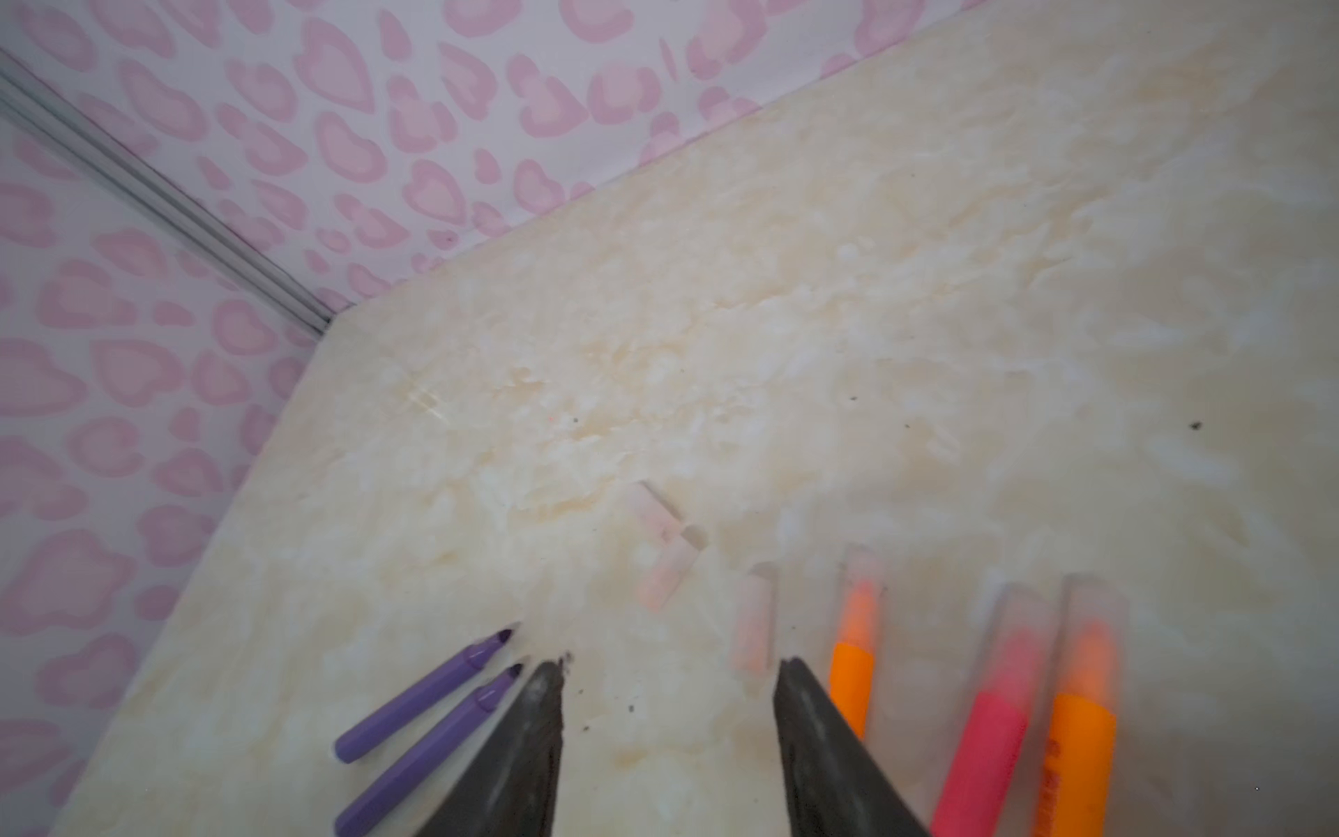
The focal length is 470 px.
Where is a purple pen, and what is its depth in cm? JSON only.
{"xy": [467, 664], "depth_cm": 25.7}
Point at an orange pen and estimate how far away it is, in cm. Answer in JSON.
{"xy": [1081, 742], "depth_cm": 14.2}
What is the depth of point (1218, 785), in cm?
13.6
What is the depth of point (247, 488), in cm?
50.4
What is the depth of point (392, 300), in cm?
59.5
